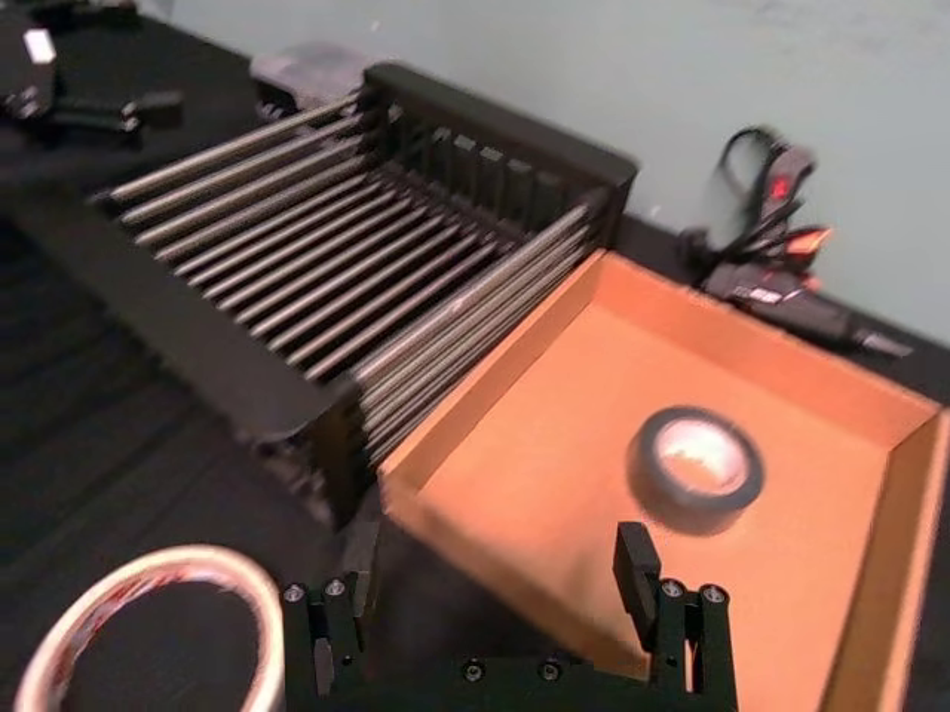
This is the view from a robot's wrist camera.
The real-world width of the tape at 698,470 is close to 0.058 metres.
